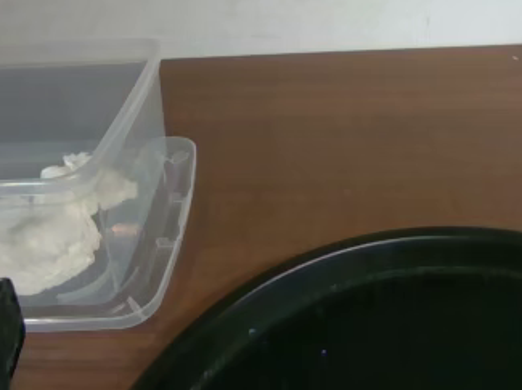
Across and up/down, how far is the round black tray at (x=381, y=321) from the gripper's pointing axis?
right 6 cm and down 15 cm
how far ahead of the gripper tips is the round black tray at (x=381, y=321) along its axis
14 cm
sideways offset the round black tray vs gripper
right 6 cm
